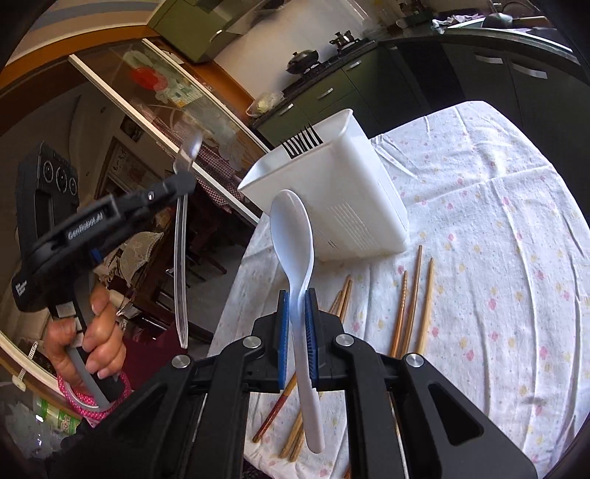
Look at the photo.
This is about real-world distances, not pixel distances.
A straight line from the point at (474, 281) to the point at (293, 225) would be 17.7 centimeters long.
A straight line from the point at (171, 260) to the point at (210, 167) would be 95.8 centimeters long.
A straight line from the point at (399, 304) to the point at (361, 313) would be 4.3 centimeters long.
Along the camera's viewing axis, the point at (171, 260) is 176.8 centimeters out.
